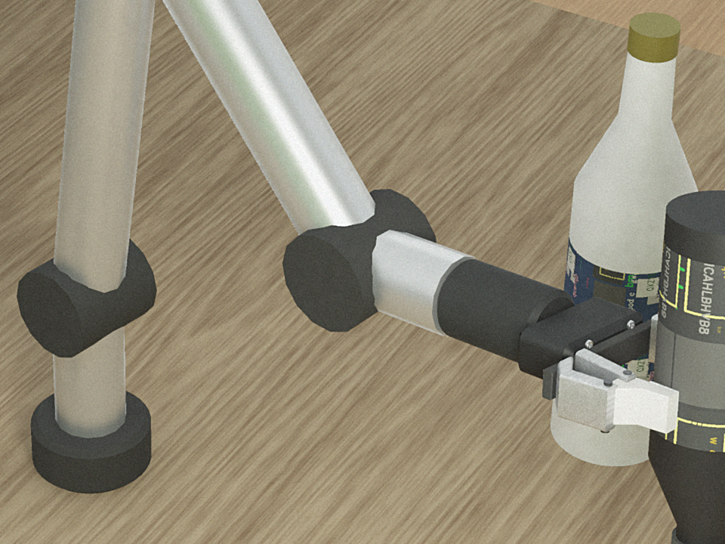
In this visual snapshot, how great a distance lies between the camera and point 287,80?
1.350 metres

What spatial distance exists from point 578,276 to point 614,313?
288 millimetres

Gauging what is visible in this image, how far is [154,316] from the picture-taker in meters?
1.751

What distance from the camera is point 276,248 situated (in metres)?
1.824

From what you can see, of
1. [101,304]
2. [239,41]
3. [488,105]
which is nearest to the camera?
[239,41]

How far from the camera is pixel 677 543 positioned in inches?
49.46

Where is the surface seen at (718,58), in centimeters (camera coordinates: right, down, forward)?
(28.8, -17.2, 206.9)

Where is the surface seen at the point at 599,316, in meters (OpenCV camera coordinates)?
(0.119, 0.022, 1.282)

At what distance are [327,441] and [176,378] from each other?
11.8 cm

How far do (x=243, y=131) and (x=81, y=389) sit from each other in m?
0.274

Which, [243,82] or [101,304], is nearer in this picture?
[243,82]

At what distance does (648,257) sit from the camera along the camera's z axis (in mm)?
1544

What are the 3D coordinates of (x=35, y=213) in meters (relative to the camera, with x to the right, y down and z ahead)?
(-0.237, -0.042, 1.850)

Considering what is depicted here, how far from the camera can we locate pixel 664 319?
1.208 metres

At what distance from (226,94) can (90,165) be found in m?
0.139

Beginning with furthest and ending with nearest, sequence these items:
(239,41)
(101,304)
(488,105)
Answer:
(488,105) > (101,304) > (239,41)

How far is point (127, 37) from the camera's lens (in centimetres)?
140.3

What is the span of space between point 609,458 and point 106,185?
385mm

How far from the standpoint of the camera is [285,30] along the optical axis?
2081 millimetres

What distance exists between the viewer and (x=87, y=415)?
1.575 meters

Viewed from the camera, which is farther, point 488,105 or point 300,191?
point 488,105

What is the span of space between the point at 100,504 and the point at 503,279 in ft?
1.296
